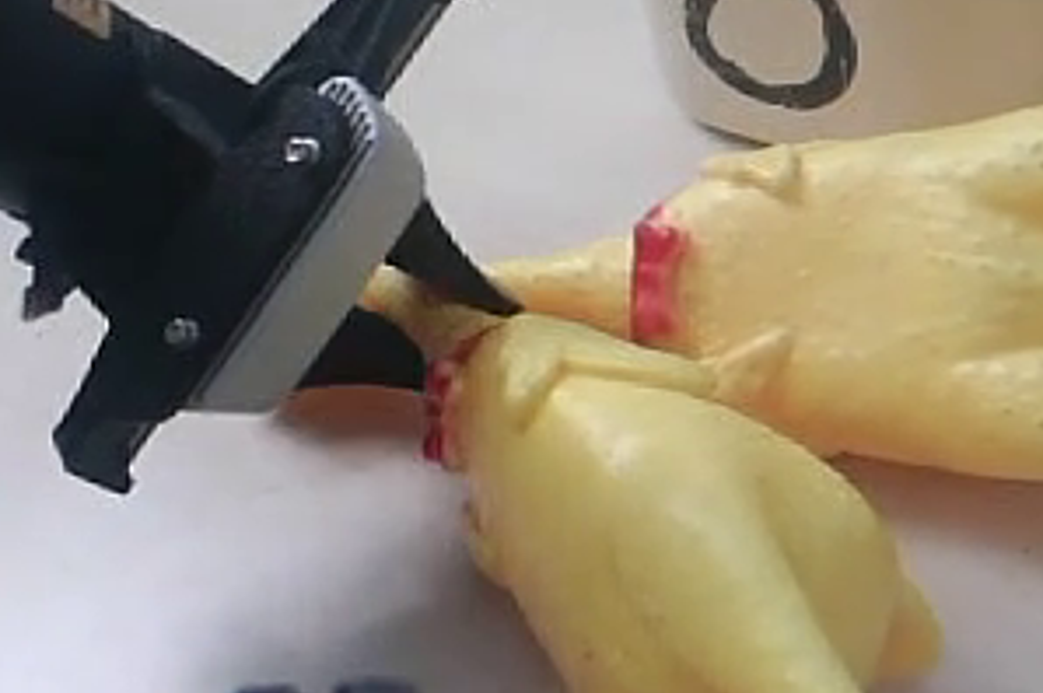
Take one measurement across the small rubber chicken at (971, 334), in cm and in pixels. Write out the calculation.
Real size ≈ 8.7 cm
Edge pixels: (971, 124), (971, 474)
Size in pixels = 474 - 124 = 350 px
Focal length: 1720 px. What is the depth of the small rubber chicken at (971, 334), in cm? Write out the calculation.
Depth = focal length × real size / size in pixels = 1720 × 8.7 / 350 = 42.8 cm
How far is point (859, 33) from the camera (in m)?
0.516
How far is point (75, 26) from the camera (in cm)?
38.0
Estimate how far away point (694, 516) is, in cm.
35.4
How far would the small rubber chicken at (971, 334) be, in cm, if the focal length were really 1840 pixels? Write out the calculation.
Depth = focal length × real size / size in pixels = 1840 × 8.7 / 350 = 45.7 cm
